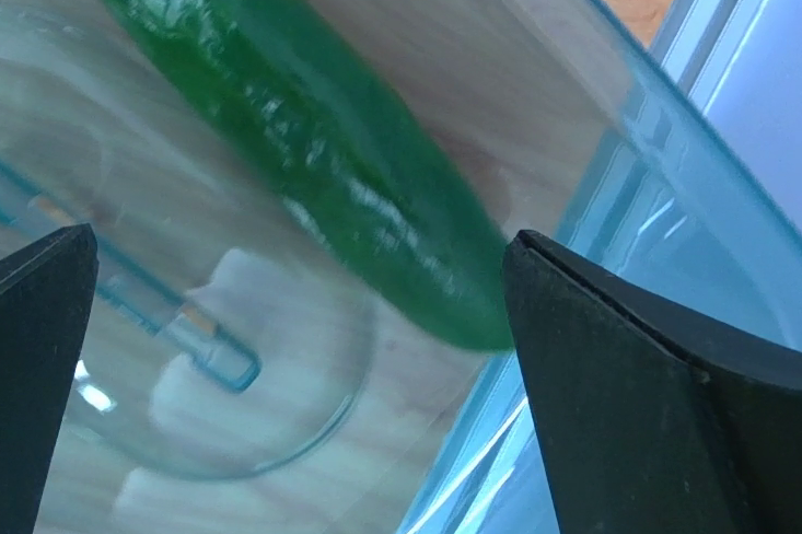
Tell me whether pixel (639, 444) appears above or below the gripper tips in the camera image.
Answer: below
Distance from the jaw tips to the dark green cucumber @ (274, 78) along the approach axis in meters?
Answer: 0.043 m
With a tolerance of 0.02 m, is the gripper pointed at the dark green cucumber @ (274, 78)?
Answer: yes
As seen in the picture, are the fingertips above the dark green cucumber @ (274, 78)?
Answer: no
